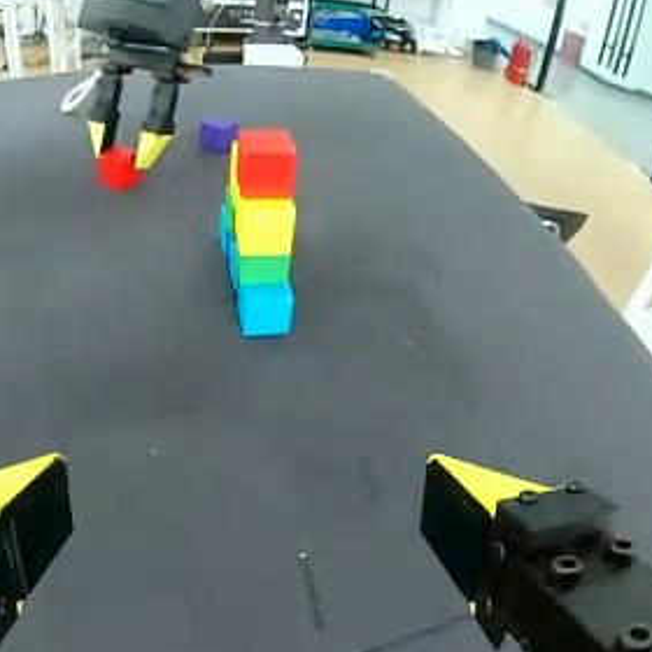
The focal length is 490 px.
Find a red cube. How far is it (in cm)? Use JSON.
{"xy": [266, 150], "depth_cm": 25.8}
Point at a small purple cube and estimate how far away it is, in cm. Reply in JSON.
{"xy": [220, 131], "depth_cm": 49.5}
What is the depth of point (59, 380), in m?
0.275
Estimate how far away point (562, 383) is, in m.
0.298
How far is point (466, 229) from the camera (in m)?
0.432
